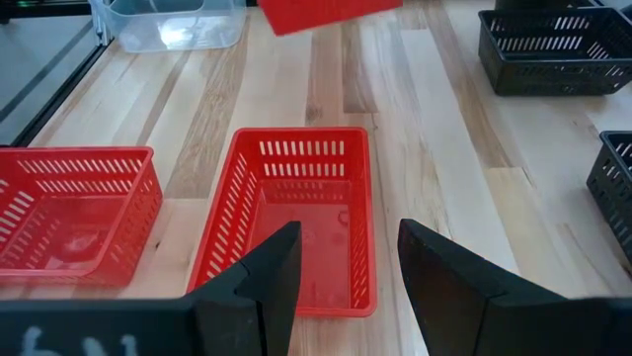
Question: The red basket @ (297, 171) right of the gripper?
Answer: no

Question: Q: how far are the fingertips from the black basket @ (608, 182) (millimeters)? Digits only.
Answer: 268

Question: Determine if the end effector, advanced 100 millimetres along its pointing direction, would still be short of the red basket @ (297, 171).
Answer: yes

